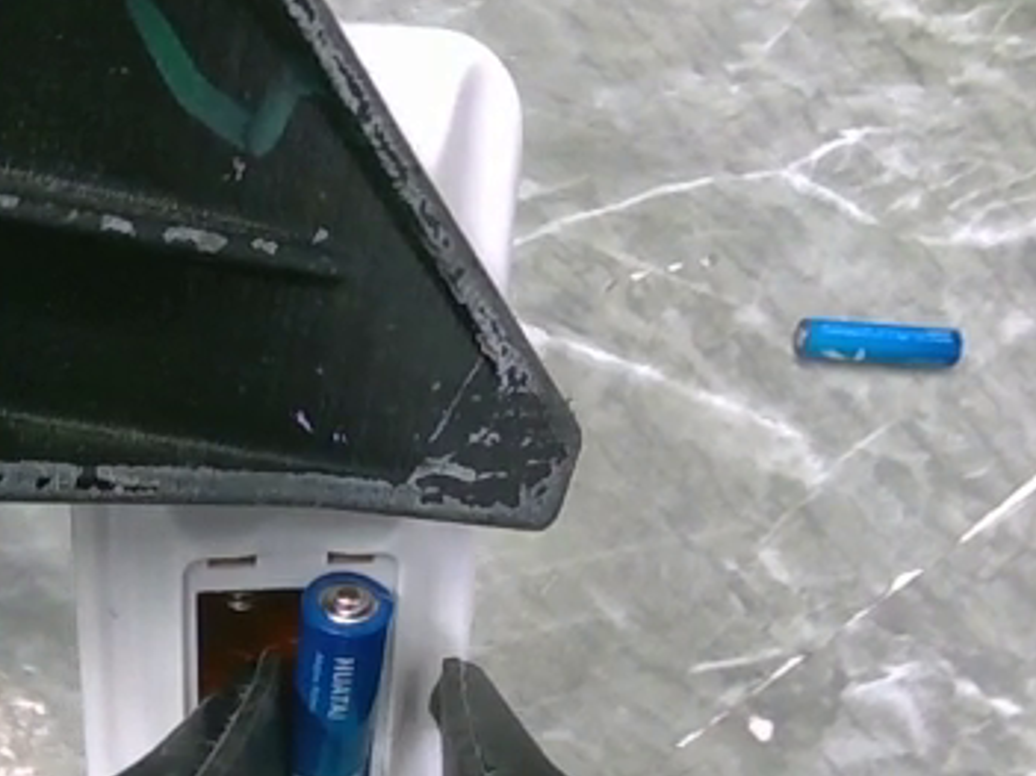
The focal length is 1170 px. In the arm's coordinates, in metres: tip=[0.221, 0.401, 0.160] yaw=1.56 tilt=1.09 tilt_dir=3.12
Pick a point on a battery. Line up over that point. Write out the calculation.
Battery: at (343, 609)
Where the gripper would land: (361, 689)
Offset right in the picture ≈ -0.002 m
Offset up in the picture ≈ 0.007 m
Picture right, in the arm's axes = (cos(yaw), sin(yaw)) = (cos(1.56), sin(1.56)) = (0.011, 1.000)
Picture up, in the arm's axes = (-sin(yaw), cos(yaw)) = (-1.000, 0.011)
Move = offset right × picture right + offset up × picture up = -0.002 × (0.011, 1.000) + 0.007 × (-1.000, 0.011) = (-0.007, -0.002) m
New position = tip + move = (0.221, 0.401) + (-0.007, -0.002) = (0.214, 0.399) m
Length of the move = √((-0.007)² + (-0.002)²) = 0.007 m
Lined up before moving (within 0.02 m)? 0.007 < 0.02, so yes
